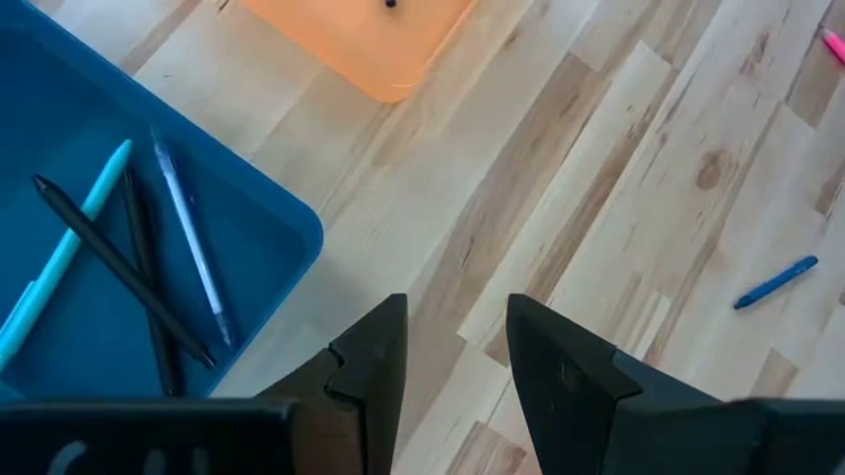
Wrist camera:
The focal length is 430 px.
Operator: Tell me how much farther the gripper must advance to line up with the pens located at (126, 269). (in millimetres) Roughly is fine. Reply in plain English.
Robot: In the pointing direction, the distance still to close between the jaws and the pens located at (126, 269) is 127 mm.
Operator: Which way is the teal bin located at (264, 251), left or right of the gripper jaws? Reply in plain English.
Robot: The side of the gripper that the teal bin located at (264, 251) is on is the left.
Operator: How far does the hand have to reach forward to get level with the teal bin located at (264, 251)? (in millimetres) Roughly is fine. Reply in plain English.
Robot: The fingertips would draw level with the teal bin located at (264, 251) after a forward move of 159 mm.
